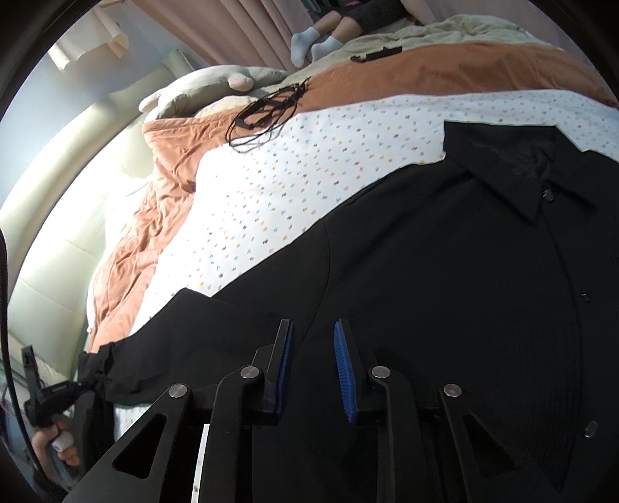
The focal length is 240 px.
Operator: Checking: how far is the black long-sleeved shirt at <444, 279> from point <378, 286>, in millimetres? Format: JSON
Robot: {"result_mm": 48}
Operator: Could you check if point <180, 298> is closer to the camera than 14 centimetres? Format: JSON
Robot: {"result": false}
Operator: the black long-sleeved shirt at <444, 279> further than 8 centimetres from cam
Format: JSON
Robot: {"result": true}
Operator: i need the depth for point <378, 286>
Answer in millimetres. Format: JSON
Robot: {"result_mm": 164}
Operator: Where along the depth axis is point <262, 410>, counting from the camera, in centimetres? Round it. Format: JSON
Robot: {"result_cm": 7}
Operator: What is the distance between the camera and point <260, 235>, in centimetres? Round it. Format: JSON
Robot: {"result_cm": 32}
